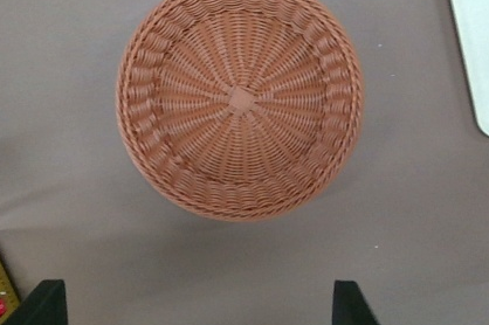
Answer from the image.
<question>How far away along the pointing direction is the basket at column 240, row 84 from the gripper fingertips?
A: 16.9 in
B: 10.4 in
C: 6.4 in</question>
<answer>A: 16.9 in</answer>
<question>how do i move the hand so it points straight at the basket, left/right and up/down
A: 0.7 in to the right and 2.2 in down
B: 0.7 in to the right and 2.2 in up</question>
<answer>B: 0.7 in to the right and 2.2 in up</answer>
